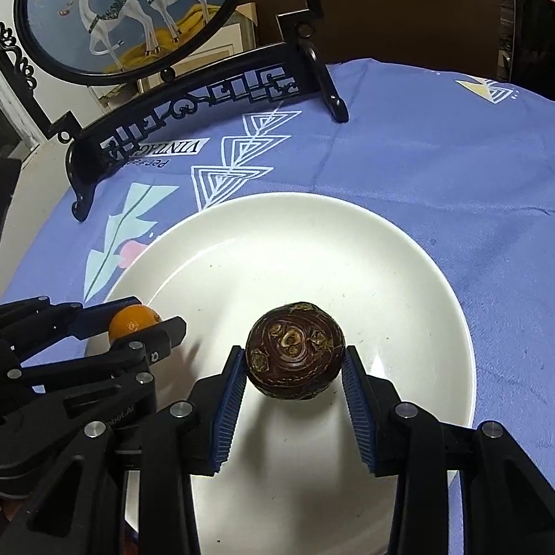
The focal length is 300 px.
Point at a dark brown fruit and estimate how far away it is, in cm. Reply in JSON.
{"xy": [293, 349], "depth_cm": 10.8}
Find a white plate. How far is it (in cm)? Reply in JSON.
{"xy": [293, 502], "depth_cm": 13.4}
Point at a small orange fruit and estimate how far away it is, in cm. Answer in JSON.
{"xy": [133, 319], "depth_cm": 15.2}
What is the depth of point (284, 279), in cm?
20.8
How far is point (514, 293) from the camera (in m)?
0.170
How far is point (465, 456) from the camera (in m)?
0.061
